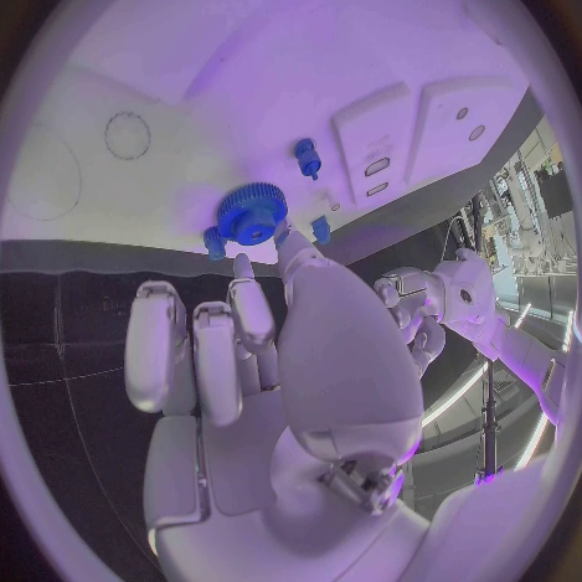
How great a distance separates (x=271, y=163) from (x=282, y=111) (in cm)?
3.5

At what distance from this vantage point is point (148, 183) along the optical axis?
0.227 ft

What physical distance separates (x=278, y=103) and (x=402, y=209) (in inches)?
10.88

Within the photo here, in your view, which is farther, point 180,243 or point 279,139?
point 180,243

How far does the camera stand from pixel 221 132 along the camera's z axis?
0.219 feet

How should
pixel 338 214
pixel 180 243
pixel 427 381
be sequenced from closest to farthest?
1. pixel 180 243
2. pixel 338 214
3. pixel 427 381

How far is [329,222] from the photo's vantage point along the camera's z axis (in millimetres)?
221

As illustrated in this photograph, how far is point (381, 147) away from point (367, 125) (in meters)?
0.027

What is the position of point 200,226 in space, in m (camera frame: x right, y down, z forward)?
(-0.082, -0.047, 0.133)

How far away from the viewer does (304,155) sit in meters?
0.091

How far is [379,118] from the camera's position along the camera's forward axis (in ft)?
0.249

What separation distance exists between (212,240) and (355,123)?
134 millimetres

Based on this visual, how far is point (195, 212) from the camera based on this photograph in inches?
4.52

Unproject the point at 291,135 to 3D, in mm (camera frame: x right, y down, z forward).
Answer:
(0, -75, 84)

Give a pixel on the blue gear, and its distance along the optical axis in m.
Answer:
(253, 215), 0.119 m

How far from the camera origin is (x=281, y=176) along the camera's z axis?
116 mm

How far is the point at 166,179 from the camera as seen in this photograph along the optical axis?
0.075 meters

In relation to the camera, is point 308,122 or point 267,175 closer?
point 308,122
